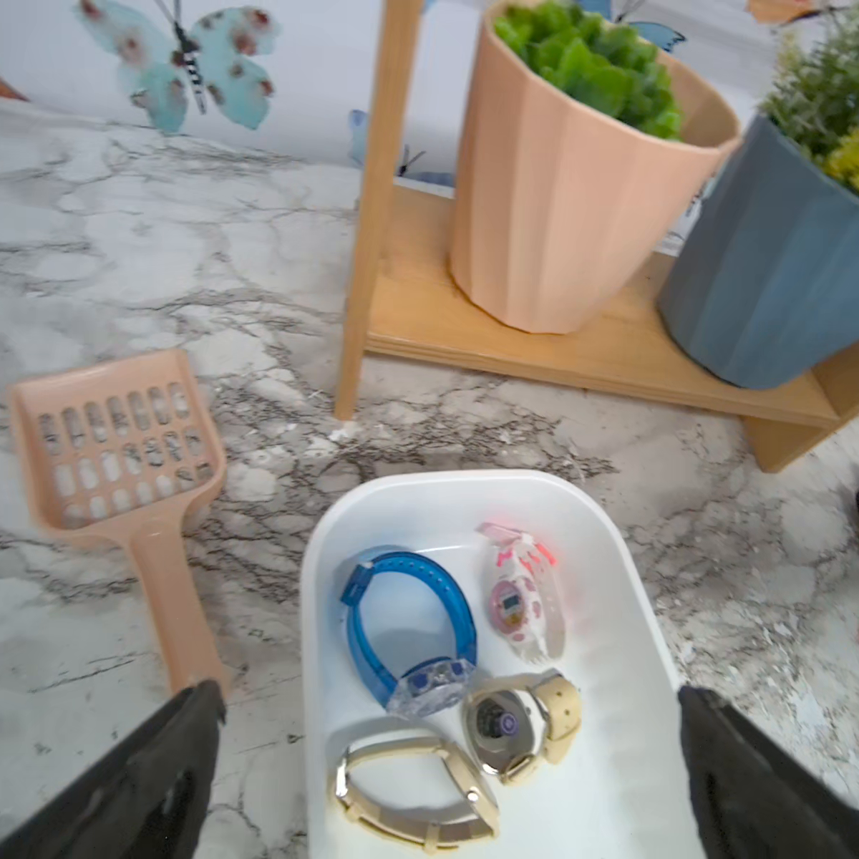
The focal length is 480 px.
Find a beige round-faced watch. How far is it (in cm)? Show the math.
Location: (393, 824)
Edge pixels: (343, 811), (479, 775)
Apparent size = sqrt((479 - 343)**2 + (811 - 775)**2) = 141 px
True size ~ 6.0 cm
Depth = focal length * true size / apparent size = 480 * 6.0 / 141 = 20.4 cm
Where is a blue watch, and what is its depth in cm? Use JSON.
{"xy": [432, 687], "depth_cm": 21.7}
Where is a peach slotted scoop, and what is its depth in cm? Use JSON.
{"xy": [117, 439], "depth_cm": 27.5}
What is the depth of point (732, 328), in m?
0.300
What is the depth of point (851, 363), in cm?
34.4
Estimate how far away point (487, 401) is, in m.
0.370
